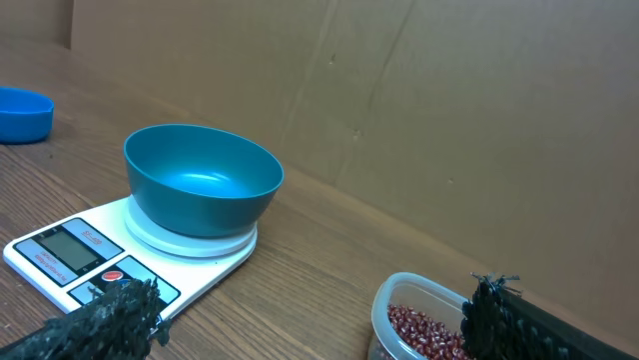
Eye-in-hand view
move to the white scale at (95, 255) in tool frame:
left: 20.1 centimeters, down: 11.2 centimeters, forward: 16.1 centimeters
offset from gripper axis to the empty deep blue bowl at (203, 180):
left: 14.8 centimeters, down: 10.3 centimeters
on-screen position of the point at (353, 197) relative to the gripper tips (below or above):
above
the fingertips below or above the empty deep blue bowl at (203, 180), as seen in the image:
below
